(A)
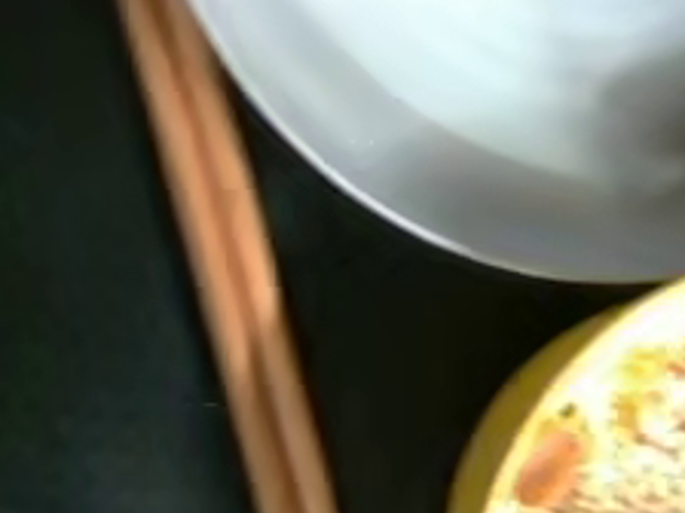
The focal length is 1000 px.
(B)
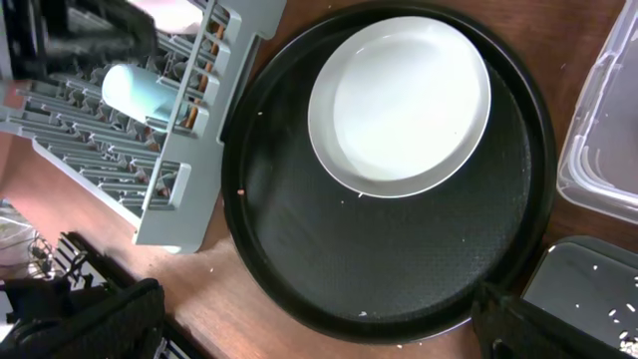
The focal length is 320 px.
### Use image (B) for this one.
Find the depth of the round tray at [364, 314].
0.348 metres

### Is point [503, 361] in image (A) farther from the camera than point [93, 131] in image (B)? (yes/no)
no

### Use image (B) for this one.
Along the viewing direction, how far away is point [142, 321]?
0.084 metres

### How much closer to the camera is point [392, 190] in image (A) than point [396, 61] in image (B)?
0.161 metres

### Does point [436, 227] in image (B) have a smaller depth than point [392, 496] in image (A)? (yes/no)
no

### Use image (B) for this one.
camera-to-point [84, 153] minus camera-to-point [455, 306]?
0.261 metres

